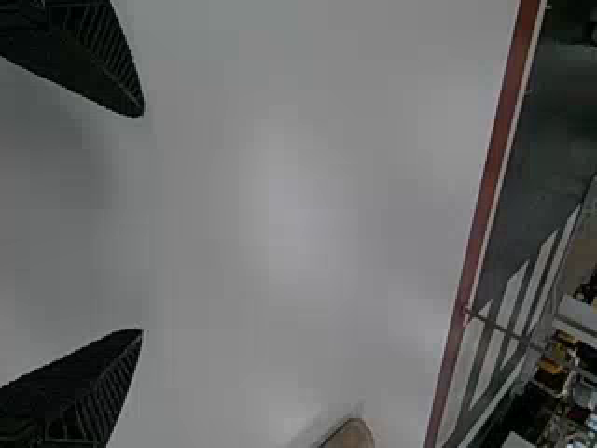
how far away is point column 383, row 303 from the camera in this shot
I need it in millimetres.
The camera is 465 millimetres from point column 383, row 303.
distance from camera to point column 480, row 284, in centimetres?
Maybe 344.9 centimetres.
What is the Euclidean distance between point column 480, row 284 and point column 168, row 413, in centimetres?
I'd say 359.3 centimetres.
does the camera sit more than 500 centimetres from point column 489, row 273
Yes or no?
No.
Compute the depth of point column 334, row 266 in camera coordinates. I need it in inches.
14.5 inches, roughly.
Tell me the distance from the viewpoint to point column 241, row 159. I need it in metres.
I'd estimate 0.251 metres.
